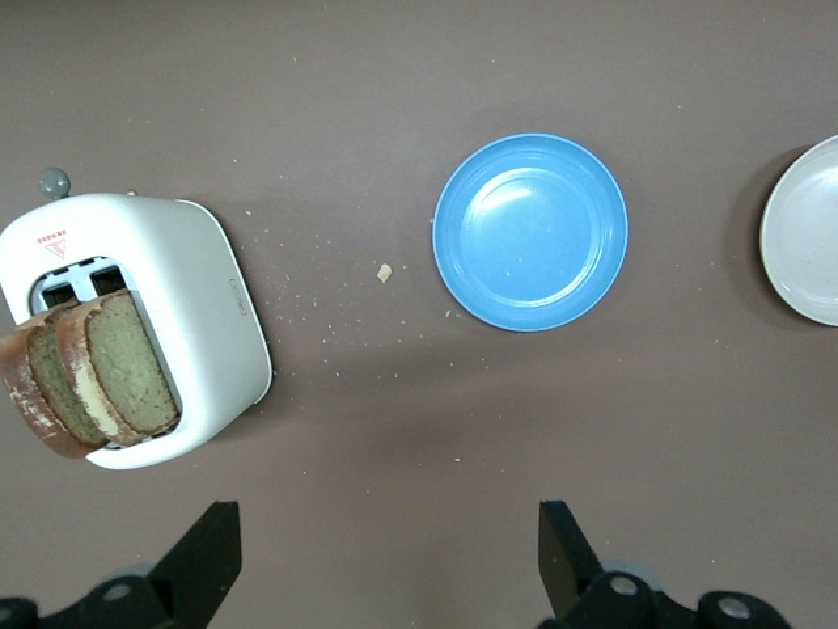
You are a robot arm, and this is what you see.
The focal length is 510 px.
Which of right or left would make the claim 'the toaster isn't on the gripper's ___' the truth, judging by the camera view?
right
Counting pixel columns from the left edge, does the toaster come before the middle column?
yes
